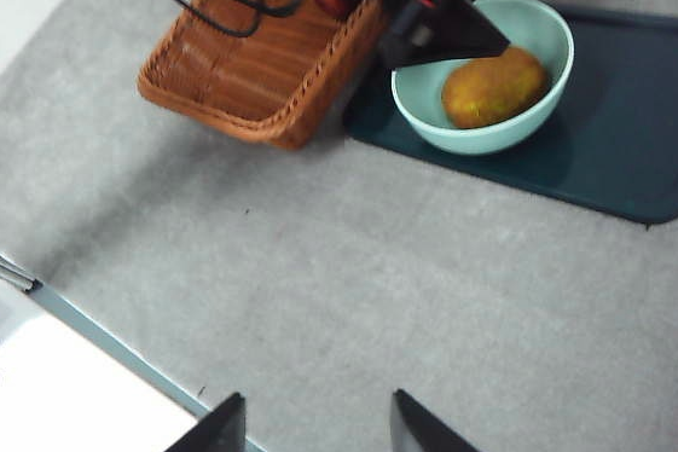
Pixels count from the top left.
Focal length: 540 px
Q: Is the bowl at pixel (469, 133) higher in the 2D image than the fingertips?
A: Yes.
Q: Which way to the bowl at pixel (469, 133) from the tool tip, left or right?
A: Right.
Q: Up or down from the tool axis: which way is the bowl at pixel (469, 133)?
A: Up.
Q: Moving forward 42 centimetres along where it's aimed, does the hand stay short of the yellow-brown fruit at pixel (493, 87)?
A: No.
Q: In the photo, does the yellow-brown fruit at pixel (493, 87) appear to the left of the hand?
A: No.
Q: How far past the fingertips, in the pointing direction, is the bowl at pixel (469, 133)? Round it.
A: 27 centimetres.
